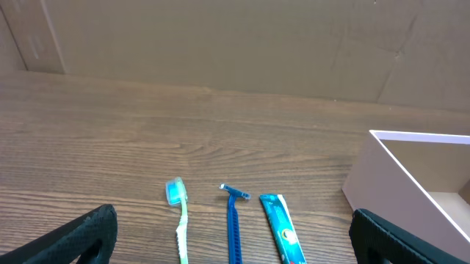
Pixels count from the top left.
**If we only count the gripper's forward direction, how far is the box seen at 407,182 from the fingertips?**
~0.118 metres

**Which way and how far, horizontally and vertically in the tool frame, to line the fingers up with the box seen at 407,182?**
Right 0.171 metres and down 0.076 metres

